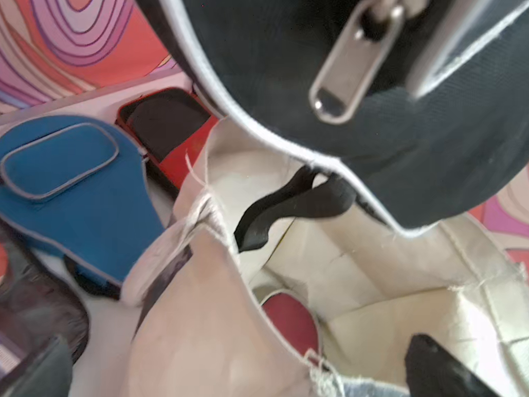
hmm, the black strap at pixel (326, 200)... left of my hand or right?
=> right
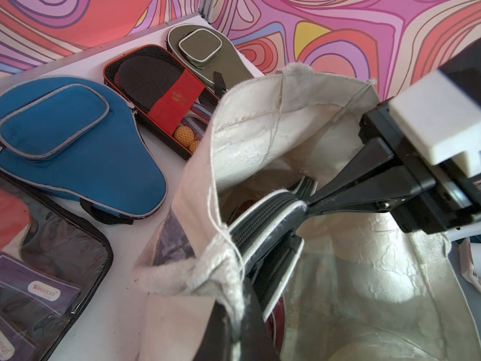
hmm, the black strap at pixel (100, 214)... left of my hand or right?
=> left
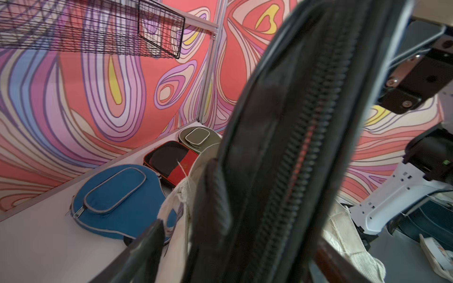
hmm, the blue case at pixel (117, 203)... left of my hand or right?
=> left
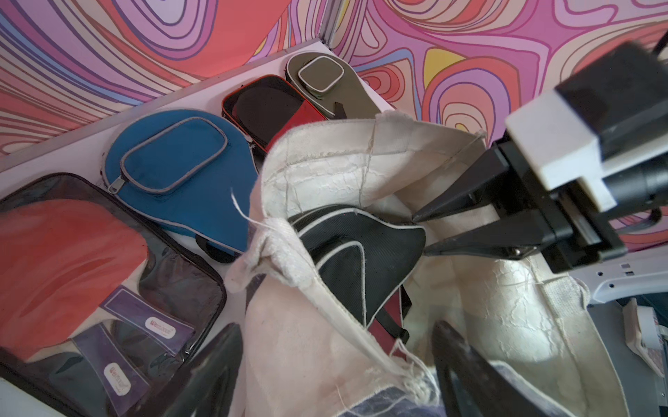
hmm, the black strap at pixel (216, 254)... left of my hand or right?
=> left
